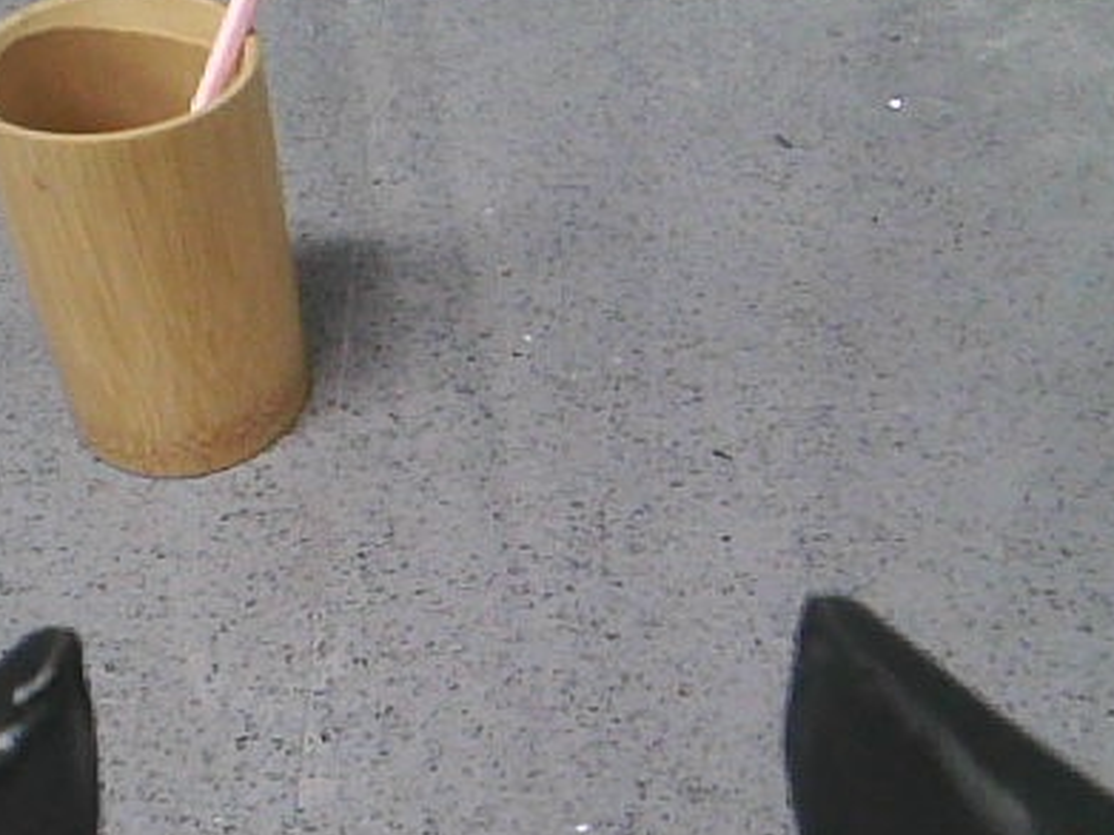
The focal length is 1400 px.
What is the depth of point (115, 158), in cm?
35.4
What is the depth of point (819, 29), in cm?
62.2
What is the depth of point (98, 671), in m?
0.389
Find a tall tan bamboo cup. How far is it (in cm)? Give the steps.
Location: (143, 209)
Opposite edges: (25, 272), (278, 183)
Span in the image = √((278 − 25)² + (272 − 183)²) = 268 px
Real span ≈ 7.4 cm
Depth = focal length × real span / span in the image = 1400 × 7.4 / 268 = 38.7 cm
